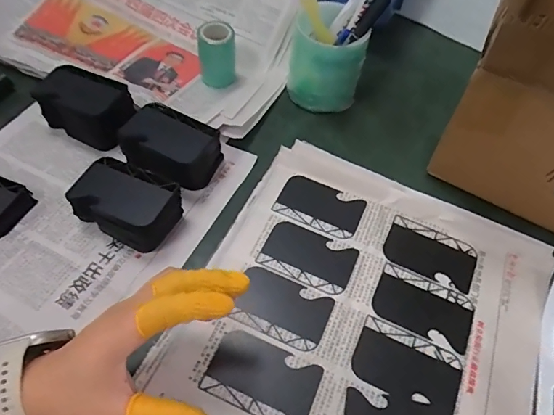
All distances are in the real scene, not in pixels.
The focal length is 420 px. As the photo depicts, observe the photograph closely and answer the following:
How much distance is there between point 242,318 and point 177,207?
0.119 m

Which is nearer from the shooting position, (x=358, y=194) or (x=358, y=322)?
(x=358, y=322)

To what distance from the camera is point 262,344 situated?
0.343 metres

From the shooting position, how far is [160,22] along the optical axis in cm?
52.6

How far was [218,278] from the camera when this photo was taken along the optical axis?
0.856 feet

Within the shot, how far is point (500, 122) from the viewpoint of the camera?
1.183 feet

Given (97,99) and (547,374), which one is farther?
(97,99)

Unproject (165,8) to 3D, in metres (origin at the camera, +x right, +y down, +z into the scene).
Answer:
(-0.145, -0.258, 0.541)

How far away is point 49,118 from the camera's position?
0.441m

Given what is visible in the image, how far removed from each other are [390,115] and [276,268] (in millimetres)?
244

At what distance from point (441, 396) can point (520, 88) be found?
251 mm

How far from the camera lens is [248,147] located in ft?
1.500

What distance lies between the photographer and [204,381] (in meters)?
0.322

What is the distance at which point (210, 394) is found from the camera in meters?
0.318

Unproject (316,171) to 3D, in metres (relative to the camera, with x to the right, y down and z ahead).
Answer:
(0.041, -0.038, 0.437)

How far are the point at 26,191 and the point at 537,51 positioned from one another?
0.442 metres

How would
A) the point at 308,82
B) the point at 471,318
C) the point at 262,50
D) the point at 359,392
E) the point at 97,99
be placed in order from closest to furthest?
1. the point at 359,392
2. the point at 471,318
3. the point at 97,99
4. the point at 308,82
5. the point at 262,50

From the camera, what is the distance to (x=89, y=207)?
1.170ft

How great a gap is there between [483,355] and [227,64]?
0.399 metres

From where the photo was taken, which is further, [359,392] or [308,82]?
[308,82]

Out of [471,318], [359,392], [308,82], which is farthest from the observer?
[308,82]

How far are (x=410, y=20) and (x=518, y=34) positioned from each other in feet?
1.111

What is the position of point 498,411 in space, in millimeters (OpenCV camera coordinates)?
(171, 157, 322)
